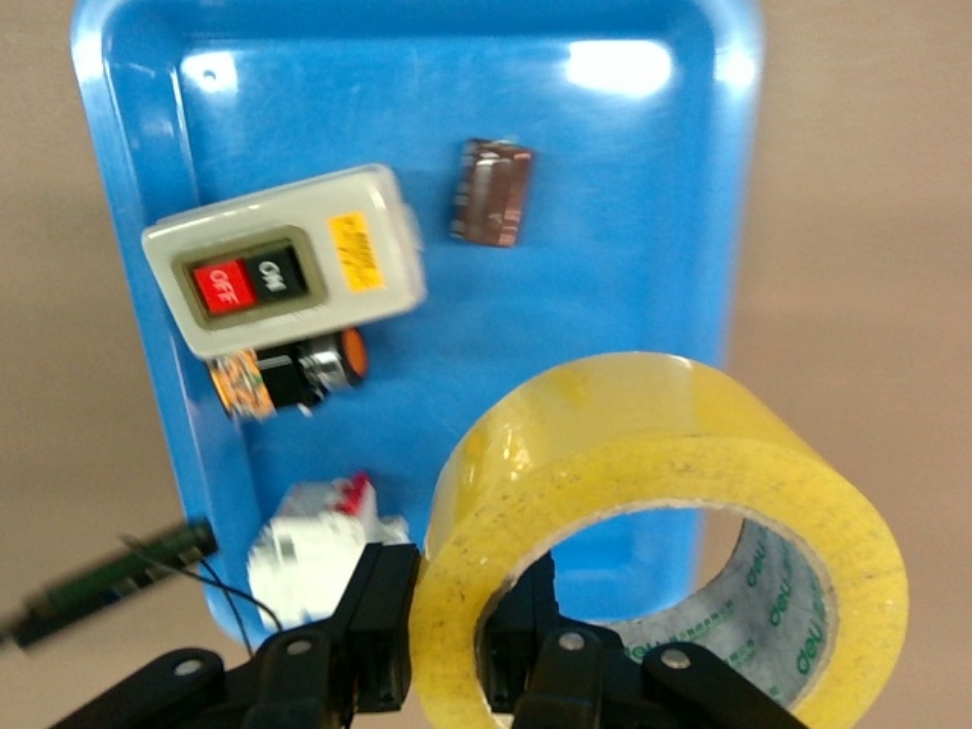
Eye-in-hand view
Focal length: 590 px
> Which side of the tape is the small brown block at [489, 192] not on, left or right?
Right.
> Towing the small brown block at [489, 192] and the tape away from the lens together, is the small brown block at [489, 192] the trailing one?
No.
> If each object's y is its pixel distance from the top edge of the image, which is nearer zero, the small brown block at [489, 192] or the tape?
The small brown block.
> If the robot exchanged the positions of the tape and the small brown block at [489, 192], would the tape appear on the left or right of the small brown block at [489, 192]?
Left.
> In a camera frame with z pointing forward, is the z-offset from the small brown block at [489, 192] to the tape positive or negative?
Negative.
